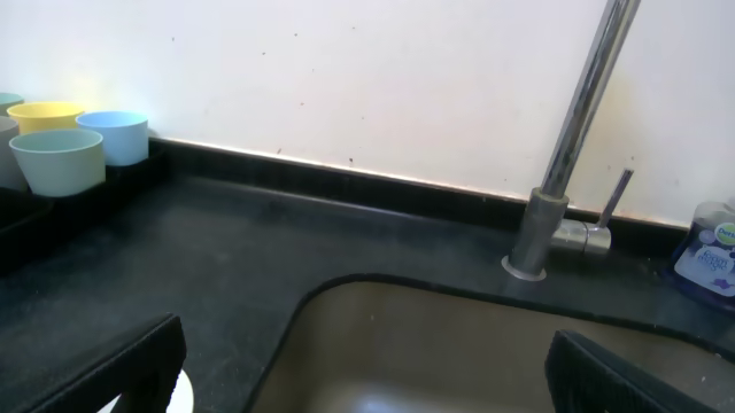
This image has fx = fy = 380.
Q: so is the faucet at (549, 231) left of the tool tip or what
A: no
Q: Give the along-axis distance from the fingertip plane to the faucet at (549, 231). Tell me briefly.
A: Looking down the gripper's axis, the fingertips are behind the faucet at (549, 231) by 25.5 centimeters.
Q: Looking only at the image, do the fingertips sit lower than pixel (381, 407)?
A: No.
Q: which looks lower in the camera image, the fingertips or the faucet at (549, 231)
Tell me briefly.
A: In the camera image, the fingertips appear lower than the faucet at (549, 231).
